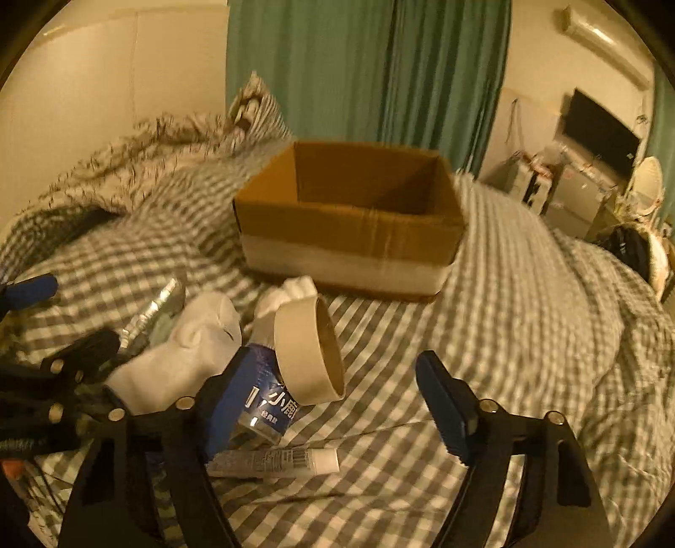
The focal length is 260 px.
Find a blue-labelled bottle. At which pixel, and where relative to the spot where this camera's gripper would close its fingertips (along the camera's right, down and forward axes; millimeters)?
(270,404), offset (-44, 43, 23)

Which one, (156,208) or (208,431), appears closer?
(208,431)

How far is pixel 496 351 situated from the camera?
0.220m

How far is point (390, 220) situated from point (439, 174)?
16.8cm

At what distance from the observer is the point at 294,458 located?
0.478 ft

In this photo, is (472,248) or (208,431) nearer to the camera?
(208,431)

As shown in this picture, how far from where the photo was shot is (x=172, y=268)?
0.758 feet

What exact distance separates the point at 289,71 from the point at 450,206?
1100 mm

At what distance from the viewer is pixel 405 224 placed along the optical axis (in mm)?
203

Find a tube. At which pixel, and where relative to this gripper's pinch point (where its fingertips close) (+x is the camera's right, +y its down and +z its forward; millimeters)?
(274,459), offset (-43, 84, 15)

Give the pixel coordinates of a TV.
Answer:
[598,130]

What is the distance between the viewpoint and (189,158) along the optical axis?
432 mm

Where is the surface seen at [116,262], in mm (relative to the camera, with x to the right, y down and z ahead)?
(-214, -19, 185)

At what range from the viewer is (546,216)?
4.260 ft

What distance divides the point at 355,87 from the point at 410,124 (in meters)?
0.706

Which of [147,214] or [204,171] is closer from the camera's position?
[147,214]

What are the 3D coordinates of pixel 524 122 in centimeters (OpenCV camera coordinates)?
(142.3, -121.0, 130.1)

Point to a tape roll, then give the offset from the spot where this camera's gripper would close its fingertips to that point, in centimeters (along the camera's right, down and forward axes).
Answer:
(307, 350), offset (-1.9, 0.6, 2.9)

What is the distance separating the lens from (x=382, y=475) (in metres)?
0.145

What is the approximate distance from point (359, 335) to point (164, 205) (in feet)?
1.089

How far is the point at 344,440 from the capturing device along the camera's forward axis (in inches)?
6.63
